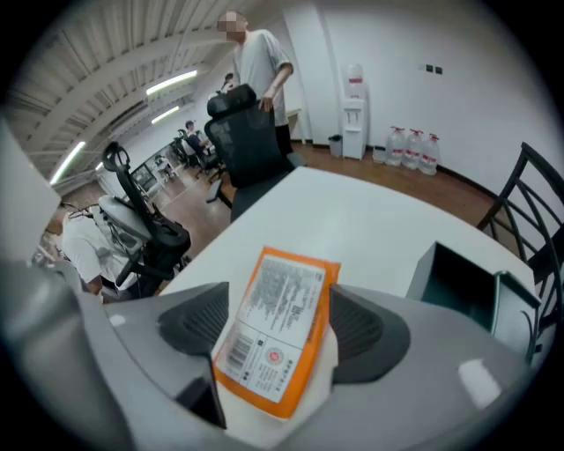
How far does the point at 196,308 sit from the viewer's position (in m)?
0.061

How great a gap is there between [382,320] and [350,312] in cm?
2.2

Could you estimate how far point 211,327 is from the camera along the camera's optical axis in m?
0.068

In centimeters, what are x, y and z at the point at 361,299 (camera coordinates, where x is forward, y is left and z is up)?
(5.3, -3.8, -3.6)

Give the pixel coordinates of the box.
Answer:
[457, 283]

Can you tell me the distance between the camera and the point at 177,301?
5.2 cm

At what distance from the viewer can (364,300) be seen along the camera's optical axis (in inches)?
2.03

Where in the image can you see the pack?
[285,321]

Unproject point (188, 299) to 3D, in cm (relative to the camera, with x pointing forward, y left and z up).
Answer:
(5.7, 5.0, -4.0)

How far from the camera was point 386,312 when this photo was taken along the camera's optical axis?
39 mm

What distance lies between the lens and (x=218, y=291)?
0.078 meters

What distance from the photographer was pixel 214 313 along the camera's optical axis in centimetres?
7.3

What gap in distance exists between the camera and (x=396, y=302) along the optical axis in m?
0.042
